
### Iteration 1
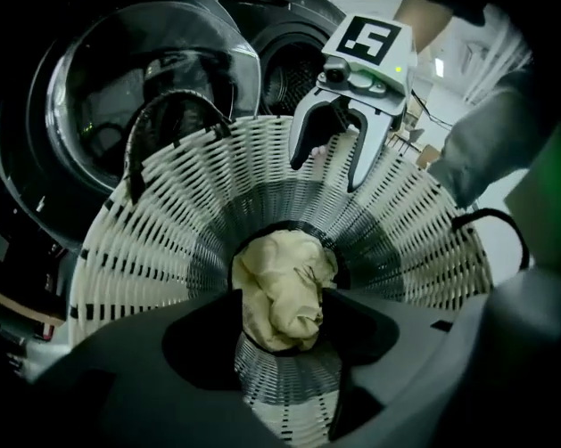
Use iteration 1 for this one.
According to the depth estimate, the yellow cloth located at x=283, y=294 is 28 cm from the camera.

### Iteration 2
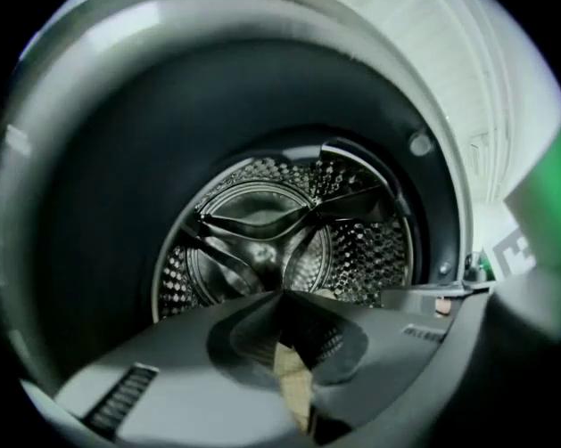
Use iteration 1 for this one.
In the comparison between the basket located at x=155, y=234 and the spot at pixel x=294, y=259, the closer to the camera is the basket located at x=155, y=234.
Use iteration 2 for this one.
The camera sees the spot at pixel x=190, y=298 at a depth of 33 cm.
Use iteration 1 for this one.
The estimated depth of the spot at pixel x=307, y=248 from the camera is 35 cm.
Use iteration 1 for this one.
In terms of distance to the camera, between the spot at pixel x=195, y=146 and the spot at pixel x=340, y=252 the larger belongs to the spot at pixel x=340, y=252.
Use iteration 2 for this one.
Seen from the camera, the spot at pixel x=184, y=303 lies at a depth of 29 cm.
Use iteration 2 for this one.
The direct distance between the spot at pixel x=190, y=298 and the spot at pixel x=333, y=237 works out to 54 cm.
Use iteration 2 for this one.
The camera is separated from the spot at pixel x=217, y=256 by 40 cm.
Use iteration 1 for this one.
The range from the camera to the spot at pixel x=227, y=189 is 22 cm.
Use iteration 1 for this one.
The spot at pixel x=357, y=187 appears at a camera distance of 13 cm.
